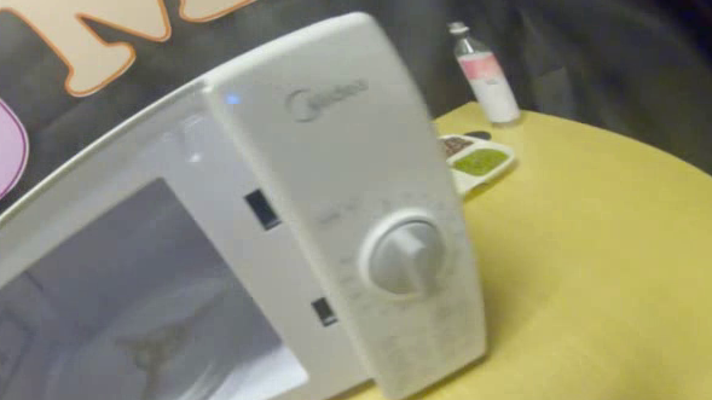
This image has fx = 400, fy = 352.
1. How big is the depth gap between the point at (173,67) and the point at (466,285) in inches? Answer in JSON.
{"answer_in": 11.2}
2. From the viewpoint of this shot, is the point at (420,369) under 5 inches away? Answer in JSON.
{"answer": false}
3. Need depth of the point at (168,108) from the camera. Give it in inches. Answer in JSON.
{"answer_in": 6.5}
